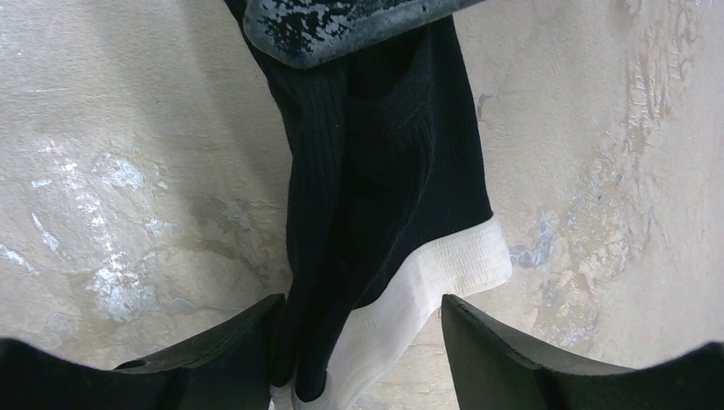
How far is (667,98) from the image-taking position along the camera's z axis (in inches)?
8.89

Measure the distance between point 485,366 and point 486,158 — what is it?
0.382 ft

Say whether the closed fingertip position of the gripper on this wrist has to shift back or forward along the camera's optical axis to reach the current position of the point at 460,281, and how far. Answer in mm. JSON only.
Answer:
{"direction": "forward", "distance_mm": 44}

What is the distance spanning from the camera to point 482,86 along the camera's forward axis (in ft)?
0.574

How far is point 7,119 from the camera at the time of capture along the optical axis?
0.114m

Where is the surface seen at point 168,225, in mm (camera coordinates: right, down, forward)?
(-74, 6, 137)

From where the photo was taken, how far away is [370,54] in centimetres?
7.0

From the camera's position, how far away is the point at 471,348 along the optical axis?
0.104m

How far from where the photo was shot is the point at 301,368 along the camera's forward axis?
0.117 meters

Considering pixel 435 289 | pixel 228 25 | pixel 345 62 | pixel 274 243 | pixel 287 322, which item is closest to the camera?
pixel 345 62

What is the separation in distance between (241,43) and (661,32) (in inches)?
9.18

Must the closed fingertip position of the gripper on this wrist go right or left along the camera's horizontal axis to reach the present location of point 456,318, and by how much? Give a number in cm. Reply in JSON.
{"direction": "right", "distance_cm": 3.1}

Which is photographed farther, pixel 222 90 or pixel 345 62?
pixel 222 90

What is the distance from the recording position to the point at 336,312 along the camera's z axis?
10.8 centimetres

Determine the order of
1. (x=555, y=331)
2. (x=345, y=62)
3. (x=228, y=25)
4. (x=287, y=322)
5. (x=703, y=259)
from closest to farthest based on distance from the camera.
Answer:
1. (x=345, y=62)
2. (x=287, y=322)
3. (x=228, y=25)
4. (x=555, y=331)
5. (x=703, y=259)

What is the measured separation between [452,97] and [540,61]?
0.058 meters

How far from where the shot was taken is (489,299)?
205mm

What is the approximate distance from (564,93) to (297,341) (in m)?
0.181

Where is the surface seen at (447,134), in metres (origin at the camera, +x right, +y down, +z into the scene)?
(0.036, -0.034, 0.168)

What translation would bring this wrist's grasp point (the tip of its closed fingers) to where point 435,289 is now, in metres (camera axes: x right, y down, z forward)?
(0.036, 0.004, 0.039)

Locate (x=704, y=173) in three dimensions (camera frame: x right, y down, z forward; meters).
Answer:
(0.236, -0.025, 0.256)

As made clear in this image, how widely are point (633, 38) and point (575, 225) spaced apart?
10.9 cm

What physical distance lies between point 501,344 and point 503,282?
0.122m

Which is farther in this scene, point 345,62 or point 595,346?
point 595,346

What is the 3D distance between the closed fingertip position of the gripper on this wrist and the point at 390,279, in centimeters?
3.1

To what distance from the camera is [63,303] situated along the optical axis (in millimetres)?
130

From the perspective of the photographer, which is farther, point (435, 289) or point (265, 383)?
point (435, 289)
